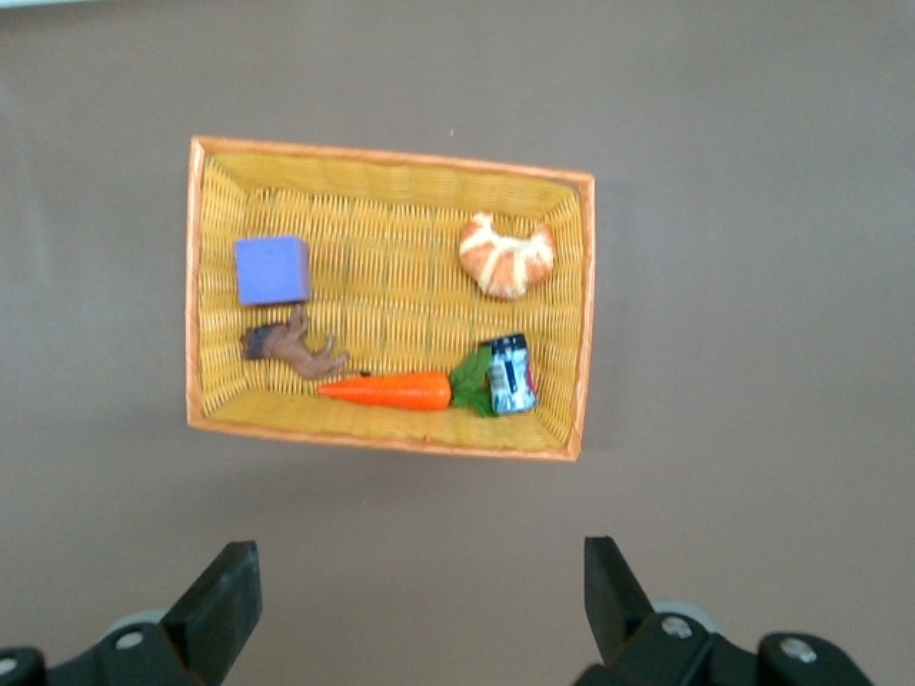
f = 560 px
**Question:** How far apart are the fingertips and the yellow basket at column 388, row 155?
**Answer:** 44.2 cm

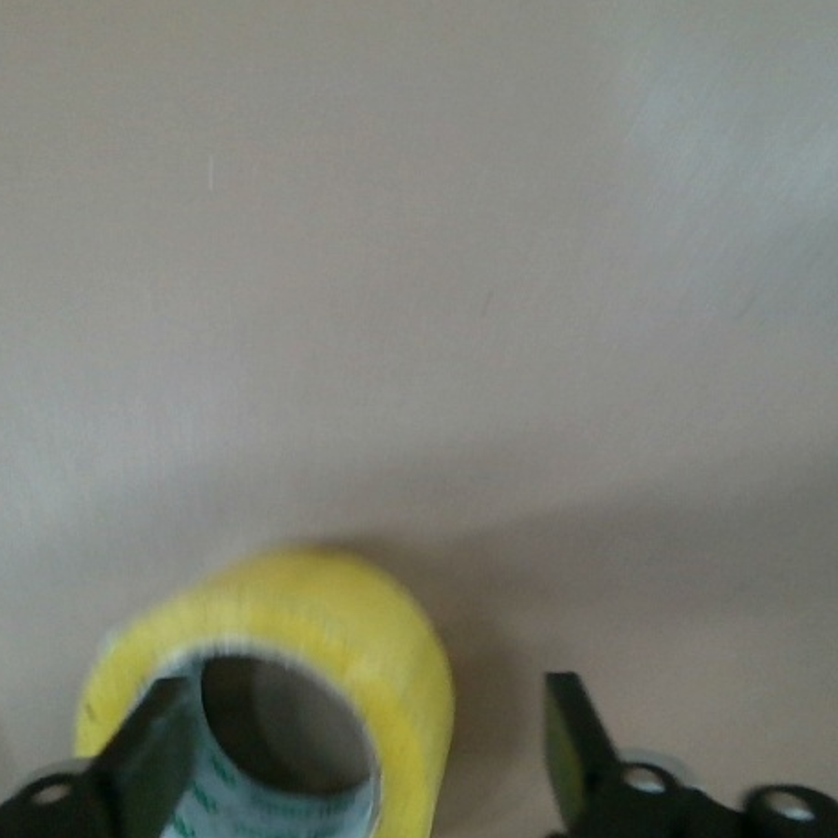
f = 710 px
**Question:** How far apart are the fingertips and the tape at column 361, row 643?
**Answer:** 1.9 cm

